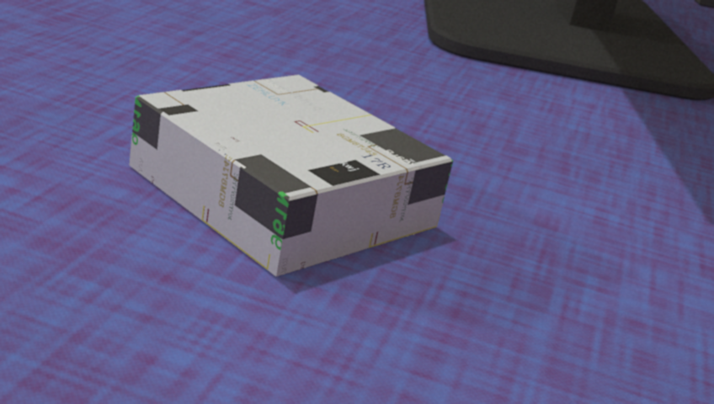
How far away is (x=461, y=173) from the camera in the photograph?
0.389 metres

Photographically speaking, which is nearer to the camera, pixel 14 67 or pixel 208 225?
pixel 208 225

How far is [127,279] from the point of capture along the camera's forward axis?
0.905 ft

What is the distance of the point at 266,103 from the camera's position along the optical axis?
34.3 cm

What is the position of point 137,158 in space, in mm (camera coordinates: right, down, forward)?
(-76, -15, 334)

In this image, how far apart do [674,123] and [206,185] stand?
287mm

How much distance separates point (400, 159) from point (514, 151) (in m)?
0.116

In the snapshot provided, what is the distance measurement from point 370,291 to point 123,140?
12.2 cm

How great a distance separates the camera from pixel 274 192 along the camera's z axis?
0.284m

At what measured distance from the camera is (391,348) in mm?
269

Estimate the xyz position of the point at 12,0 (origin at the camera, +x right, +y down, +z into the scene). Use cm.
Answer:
(-17.1, -10.0, 48.2)

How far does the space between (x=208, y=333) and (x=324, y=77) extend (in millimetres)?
226

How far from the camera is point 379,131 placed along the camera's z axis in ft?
1.110

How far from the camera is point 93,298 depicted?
0.264 metres

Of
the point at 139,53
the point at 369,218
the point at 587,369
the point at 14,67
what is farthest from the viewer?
the point at 139,53

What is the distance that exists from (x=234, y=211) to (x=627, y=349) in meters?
0.126

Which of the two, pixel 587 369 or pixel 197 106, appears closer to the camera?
pixel 587 369

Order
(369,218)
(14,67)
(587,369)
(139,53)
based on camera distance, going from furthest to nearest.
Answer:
(139,53) > (14,67) > (369,218) > (587,369)

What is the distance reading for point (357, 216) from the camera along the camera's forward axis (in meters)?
0.305

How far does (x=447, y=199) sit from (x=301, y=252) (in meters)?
0.088

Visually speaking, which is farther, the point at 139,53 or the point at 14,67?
the point at 139,53

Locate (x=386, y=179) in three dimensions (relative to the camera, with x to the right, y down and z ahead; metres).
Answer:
(0.009, -0.007, 0.307)

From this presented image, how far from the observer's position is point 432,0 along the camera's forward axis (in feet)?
1.967
